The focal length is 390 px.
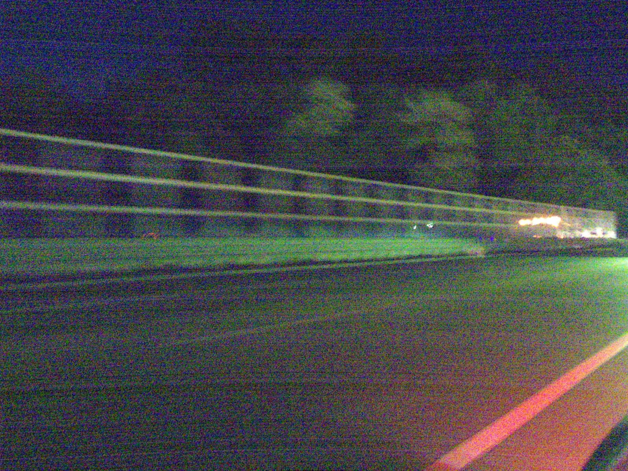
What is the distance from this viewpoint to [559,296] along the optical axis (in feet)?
29.9

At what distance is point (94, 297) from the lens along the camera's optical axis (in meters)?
8.56

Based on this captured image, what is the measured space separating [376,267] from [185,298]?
9219 mm

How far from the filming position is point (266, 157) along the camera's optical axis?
27194 millimetres

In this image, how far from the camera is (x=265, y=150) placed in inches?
913

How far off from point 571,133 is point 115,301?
76767 mm

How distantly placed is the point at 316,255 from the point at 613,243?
4087 cm

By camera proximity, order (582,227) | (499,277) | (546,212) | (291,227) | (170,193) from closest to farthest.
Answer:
(499,277)
(170,193)
(291,227)
(546,212)
(582,227)

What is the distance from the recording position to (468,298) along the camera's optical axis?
29.0 feet

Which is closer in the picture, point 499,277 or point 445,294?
point 445,294

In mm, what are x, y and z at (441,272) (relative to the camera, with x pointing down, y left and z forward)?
(1324, -4732, 14427)

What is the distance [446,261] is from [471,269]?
140 inches

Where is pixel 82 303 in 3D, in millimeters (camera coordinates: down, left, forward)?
(1314, 4655, 7859)

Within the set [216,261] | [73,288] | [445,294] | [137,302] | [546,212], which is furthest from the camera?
[546,212]

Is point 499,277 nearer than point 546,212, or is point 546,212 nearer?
point 499,277

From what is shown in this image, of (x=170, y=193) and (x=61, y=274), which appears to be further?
(x=170, y=193)

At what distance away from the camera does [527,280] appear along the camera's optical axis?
471 inches

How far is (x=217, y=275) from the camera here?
1282 cm

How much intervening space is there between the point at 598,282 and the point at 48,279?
52.7 ft

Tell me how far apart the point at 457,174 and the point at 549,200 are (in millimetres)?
11457

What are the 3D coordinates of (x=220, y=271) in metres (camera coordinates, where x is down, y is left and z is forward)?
(1.20, 3.21, 13.37)

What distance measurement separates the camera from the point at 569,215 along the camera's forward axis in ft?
124

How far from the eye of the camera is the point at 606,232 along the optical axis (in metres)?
42.6
